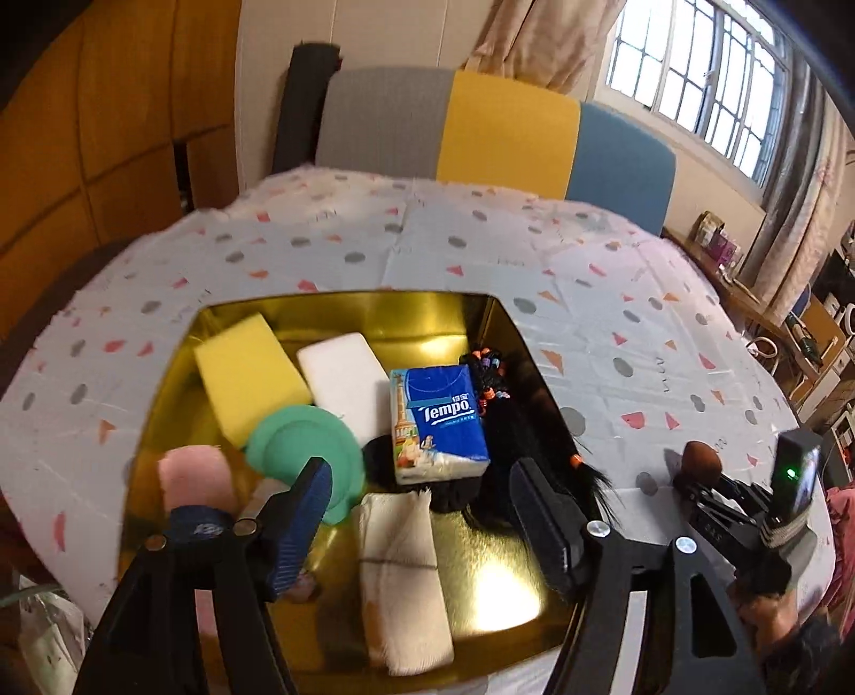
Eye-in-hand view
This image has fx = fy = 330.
I need the pink puff at the white sponge at (x=348, y=380). Do I move it left or right in the picture? Answer: Right.
From the camera's view, to reach the gold box at (x=497, y=583), which way must the yellow sponge at (x=246, y=375) travel horizontally? Answer: Right.
When the pink puff is the comparison point, does the white sponge at (x=348, y=380) sit farther from the camera or closer to it? Answer: Farther.
To reach the folded cloth at (x=401, y=567), which way would the pink puff need to slide across the image, right or left? Answer: Right.
